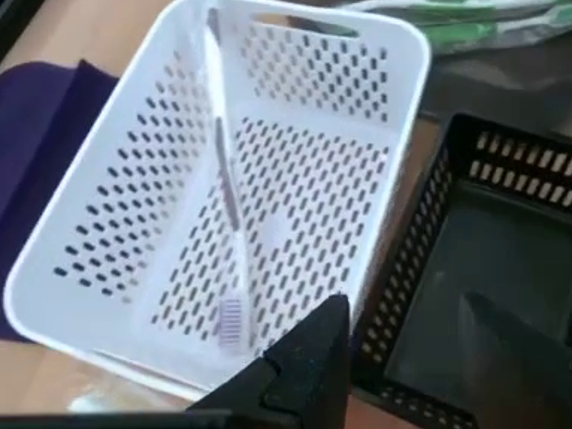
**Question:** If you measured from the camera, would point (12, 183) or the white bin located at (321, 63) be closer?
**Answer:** Between point (12, 183) and the white bin located at (321, 63), the lens is nearest to the white bin located at (321, 63).

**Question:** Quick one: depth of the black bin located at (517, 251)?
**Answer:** The photo places the black bin located at (517, 251) at a depth of 25.7 cm.

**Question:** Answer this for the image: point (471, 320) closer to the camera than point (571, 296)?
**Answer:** Yep

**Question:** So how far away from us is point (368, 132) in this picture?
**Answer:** The range from the camera to point (368, 132) is 30.9 cm.

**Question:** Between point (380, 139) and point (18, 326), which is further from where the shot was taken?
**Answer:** Checking point (18, 326) against point (380, 139), the farther from the camera turns out to be point (380, 139).

